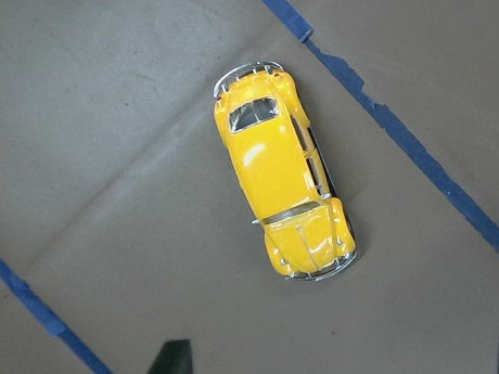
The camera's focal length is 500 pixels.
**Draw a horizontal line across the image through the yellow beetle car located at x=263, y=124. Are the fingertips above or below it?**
below

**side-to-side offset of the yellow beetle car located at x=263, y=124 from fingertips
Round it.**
left by 0.03 m

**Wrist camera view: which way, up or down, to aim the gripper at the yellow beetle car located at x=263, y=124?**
up

